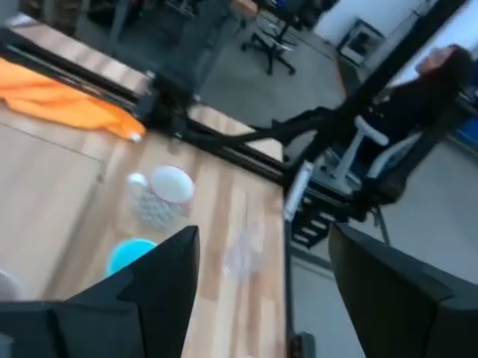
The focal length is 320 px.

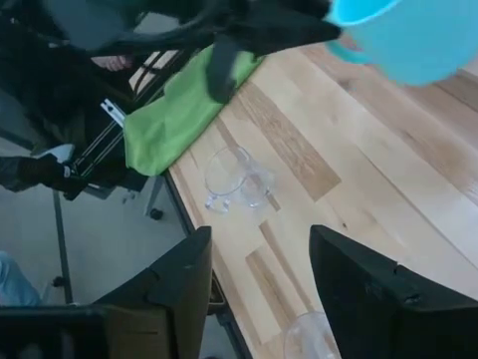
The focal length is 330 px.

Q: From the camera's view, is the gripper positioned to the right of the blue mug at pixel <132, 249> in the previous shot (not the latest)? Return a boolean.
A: True
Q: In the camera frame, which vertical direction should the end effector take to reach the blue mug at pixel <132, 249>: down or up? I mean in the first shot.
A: Down.
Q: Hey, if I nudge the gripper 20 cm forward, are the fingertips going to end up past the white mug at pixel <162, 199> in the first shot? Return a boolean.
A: False
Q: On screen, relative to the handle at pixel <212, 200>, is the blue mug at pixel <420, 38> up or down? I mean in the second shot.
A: Up.
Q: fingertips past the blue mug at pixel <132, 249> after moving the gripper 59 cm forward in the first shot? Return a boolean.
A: True
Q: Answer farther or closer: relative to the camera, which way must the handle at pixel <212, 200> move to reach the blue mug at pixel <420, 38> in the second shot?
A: Closer.
